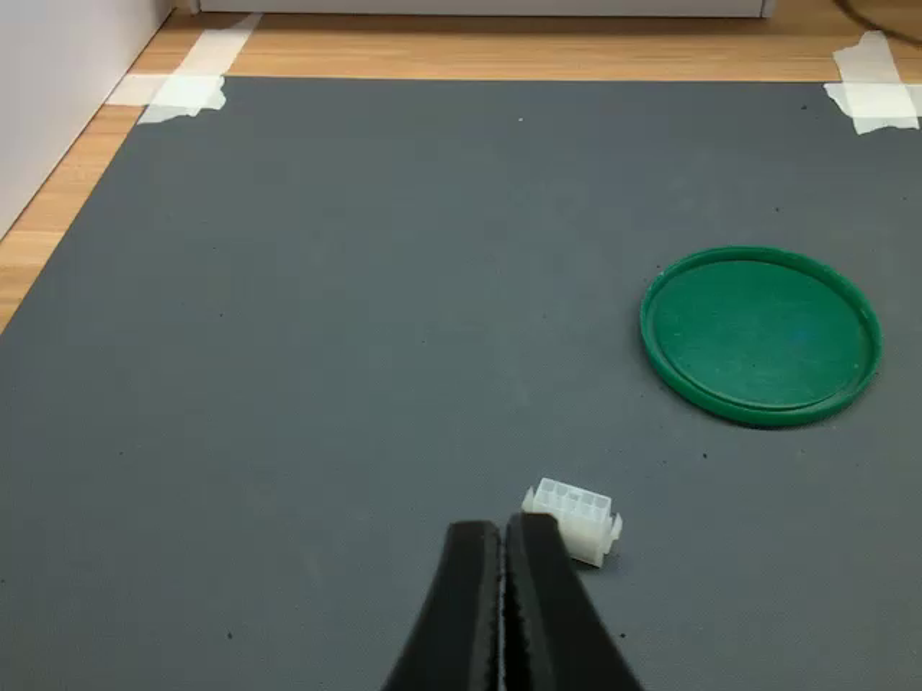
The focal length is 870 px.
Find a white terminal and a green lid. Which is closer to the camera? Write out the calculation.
White terminal: pixel (591, 531), depth ≈ 26.8 cm
Green lid: pixel (757, 331), depth ≈ 33.4 cm
Compare the depths: 26.8 < 33.4
Answer: white terminal
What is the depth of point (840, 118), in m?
0.423
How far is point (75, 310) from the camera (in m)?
0.377
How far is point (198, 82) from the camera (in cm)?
49.4
